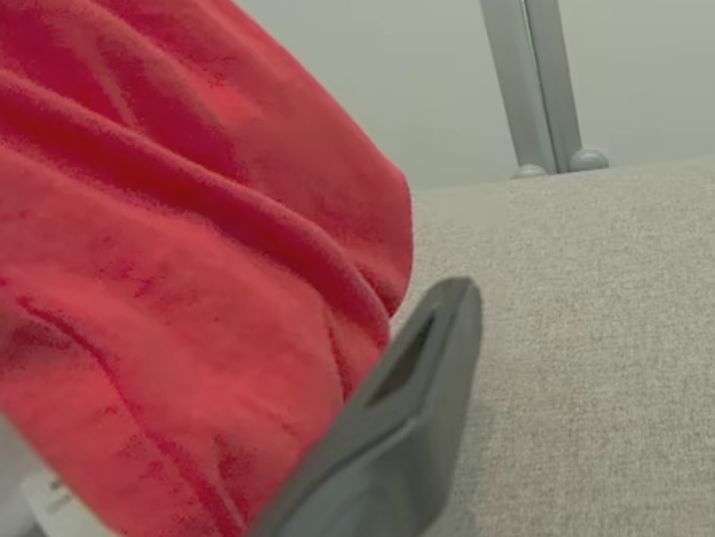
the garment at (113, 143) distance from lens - 15.1 centimeters.
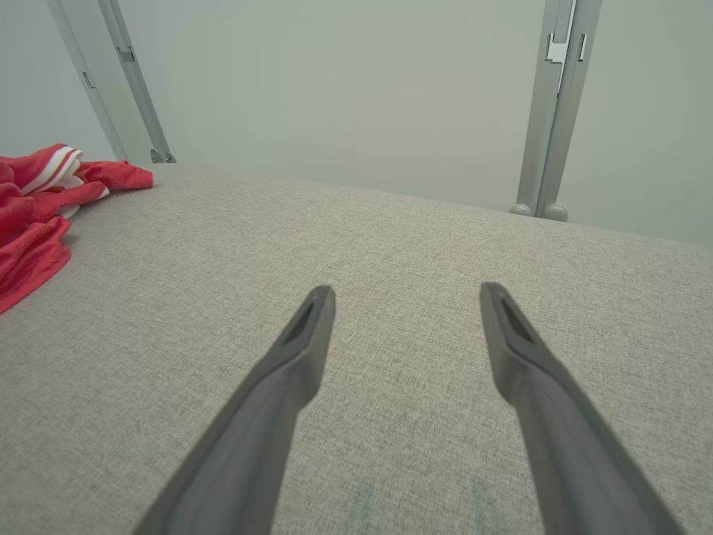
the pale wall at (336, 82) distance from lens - 67.0 centimeters.
